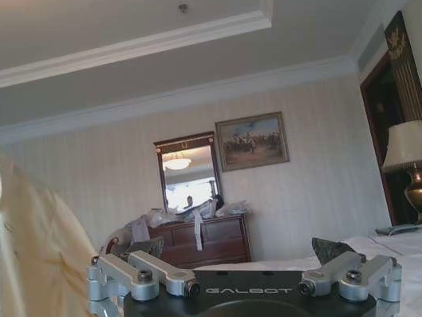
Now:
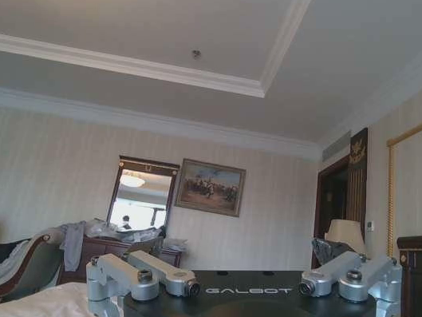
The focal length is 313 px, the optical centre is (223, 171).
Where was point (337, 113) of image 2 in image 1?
[360, 10]
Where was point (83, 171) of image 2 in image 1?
[127, 169]
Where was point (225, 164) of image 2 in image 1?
[258, 113]
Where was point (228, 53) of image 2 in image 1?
out of view
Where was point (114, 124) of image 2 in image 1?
[138, 115]
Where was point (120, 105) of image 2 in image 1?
[135, 94]
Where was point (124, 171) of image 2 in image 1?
[165, 156]
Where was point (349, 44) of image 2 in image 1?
out of view
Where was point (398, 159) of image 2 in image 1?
out of view
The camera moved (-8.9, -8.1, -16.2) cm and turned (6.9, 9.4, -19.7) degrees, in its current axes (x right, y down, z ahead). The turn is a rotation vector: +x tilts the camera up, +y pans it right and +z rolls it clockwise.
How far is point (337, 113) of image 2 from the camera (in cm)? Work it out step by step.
In image 1: (360, 10)
Lens distortion: small
Corrected for the turn = (360, 10) rotated by (-6.9, -9.4, 19.7) degrees = (333, 104)
Parallax in y = 104 - 113 = -9 px, too small to triangulate
Depth by eye: about 334.1 cm
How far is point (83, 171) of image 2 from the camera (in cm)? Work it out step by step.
In image 1: (127, 169)
Lens distortion: small
Corrected for the turn = (127, 169) rotated by (-6.9, -9.4, 19.7) degrees = (69, 164)
Parallax in x = 69 - 83 = -14 px
Pixels from centre = 69 - 223 = -154 px
Depth = (focal length * move right - pixels from centre * move ahead) / parallax = (313 * (-8.9) - (-154) * (-16.2)) / (-14) = (-2785.7 - 2494.8) / (-14) = -5280.5 / (-14) = 377.2 cm
